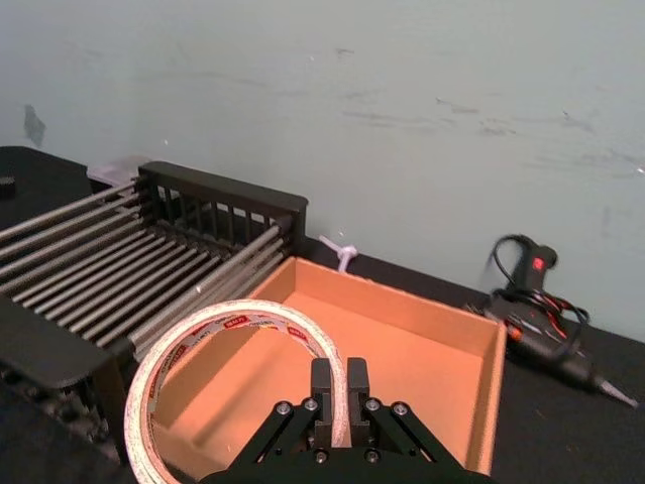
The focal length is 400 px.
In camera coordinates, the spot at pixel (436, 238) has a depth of 433 mm.
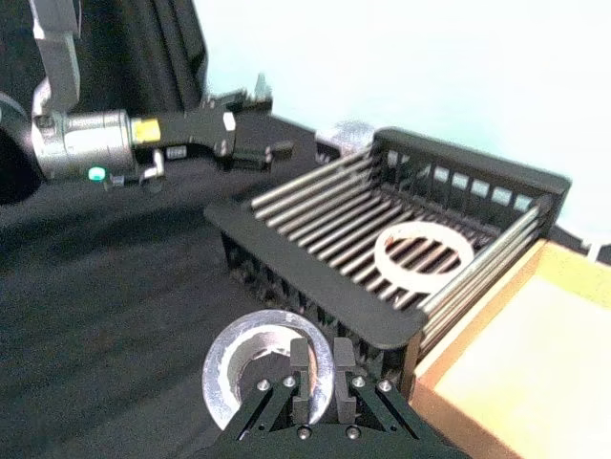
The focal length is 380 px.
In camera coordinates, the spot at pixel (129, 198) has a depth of 554 mm.
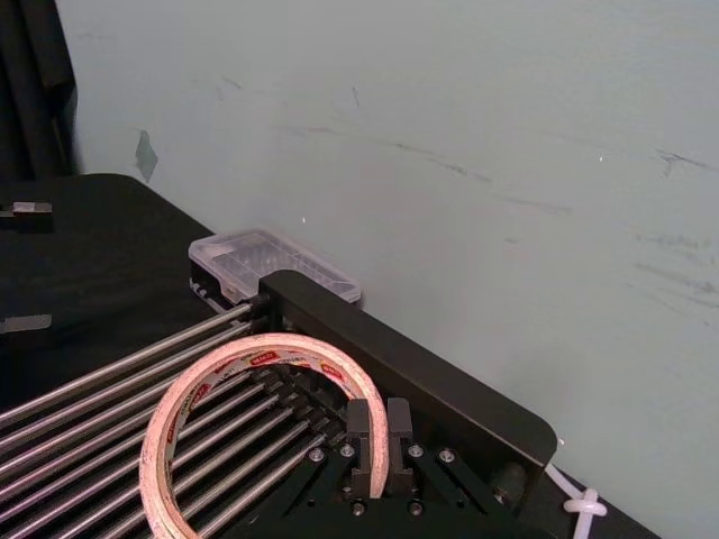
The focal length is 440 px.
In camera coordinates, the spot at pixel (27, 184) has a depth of 623 mm.
